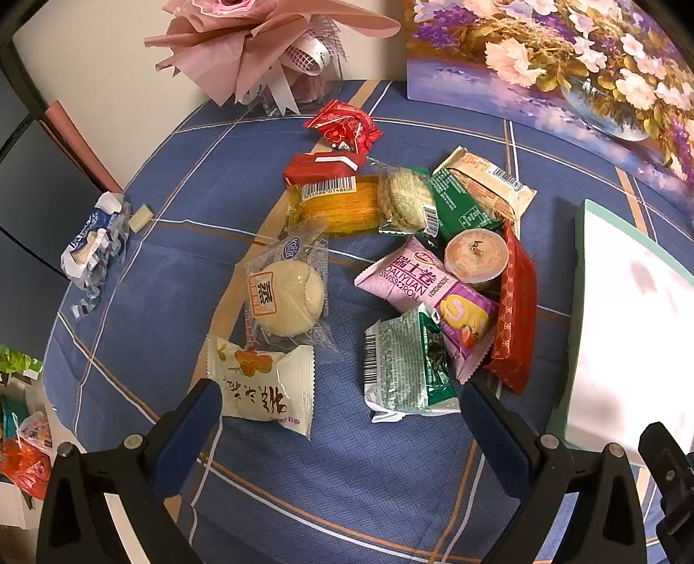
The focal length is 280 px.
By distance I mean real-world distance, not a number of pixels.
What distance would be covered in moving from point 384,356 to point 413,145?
26.1cm

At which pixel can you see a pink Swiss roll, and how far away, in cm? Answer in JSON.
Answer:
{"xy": [428, 293], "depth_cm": 18.2}

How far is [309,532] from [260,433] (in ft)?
0.29

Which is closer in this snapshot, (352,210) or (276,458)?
(276,458)

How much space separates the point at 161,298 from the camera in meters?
0.26

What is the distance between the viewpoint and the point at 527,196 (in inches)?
8.83

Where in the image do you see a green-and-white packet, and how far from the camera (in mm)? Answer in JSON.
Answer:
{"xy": [405, 366], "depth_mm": 159}

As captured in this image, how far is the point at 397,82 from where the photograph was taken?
40.7cm

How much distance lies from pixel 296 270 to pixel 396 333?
0.267 feet

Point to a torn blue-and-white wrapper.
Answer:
[93,252]

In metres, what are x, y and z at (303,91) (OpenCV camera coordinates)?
(-0.065, -0.296, 0.358)

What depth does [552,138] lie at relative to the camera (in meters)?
0.30

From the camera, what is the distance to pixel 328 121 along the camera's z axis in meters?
0.28

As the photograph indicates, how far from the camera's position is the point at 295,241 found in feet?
0.66

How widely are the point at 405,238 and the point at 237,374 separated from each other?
0.590 feet

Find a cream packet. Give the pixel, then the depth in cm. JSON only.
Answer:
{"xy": [267, 389], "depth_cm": 17.6}

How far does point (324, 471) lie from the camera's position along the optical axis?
0.553 ft

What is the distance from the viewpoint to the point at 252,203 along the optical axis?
0.993 feet

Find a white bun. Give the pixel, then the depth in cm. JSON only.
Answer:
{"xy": [286, 298], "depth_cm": 19.0}

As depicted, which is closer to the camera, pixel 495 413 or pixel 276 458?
pixel 495 413

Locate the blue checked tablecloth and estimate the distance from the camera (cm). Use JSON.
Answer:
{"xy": [341, 481], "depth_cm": 16.4}

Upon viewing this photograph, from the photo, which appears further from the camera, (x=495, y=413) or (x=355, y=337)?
(x=355, y=337)

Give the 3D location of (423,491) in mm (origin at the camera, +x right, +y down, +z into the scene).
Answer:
(55, 144, 151)
